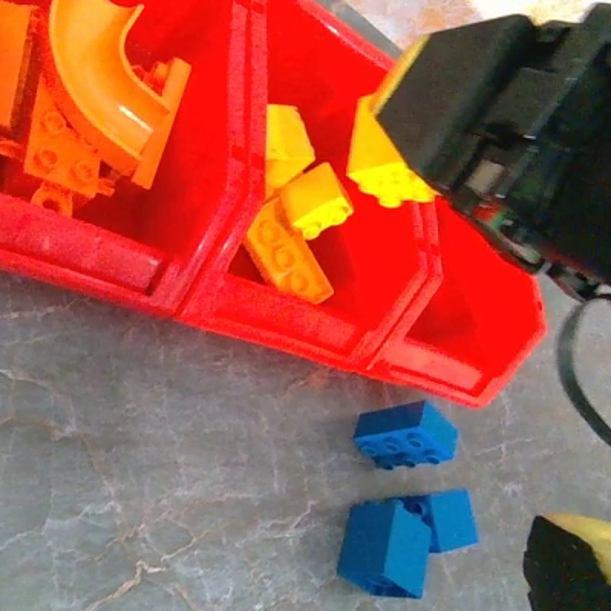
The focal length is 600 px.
If the yellow brick at (x=282, y=254) drifted to the right in the image, would it gain clearance from the blue brick at (x=388, y=541)? -> No
Exchanging the yellow brick at (x=282, y=254) with the blue brick at (x=388, y=541), does the yellow brick at (x=282, y=254) travel toward the image's left or right side? -> Right
